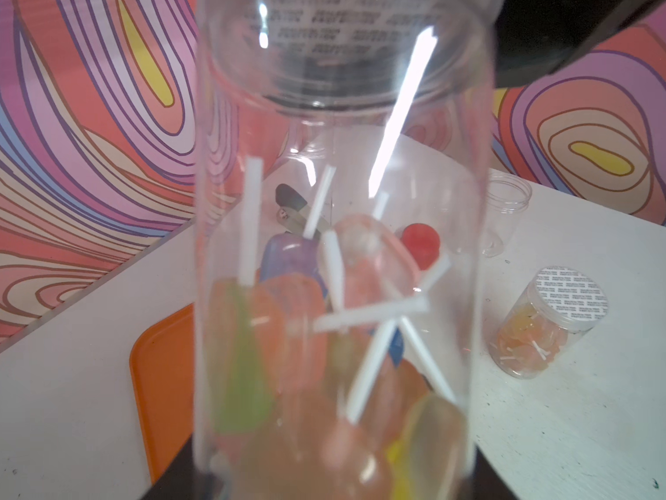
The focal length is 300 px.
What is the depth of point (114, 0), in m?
0.382
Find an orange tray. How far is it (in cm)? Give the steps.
Pixel: (163, 348)
Endpoints: (134, 393), (193, 393)
Size in pixels = 193 - 134 = 59 px
True size: about 6.8 cm
Depth = focal length * true size / size in pixels = 300 * 6.8 / 59 = 34.6 cm
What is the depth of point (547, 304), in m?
0.254
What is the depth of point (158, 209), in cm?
52.6
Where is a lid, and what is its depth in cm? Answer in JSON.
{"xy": [570, 293], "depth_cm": 25.8}
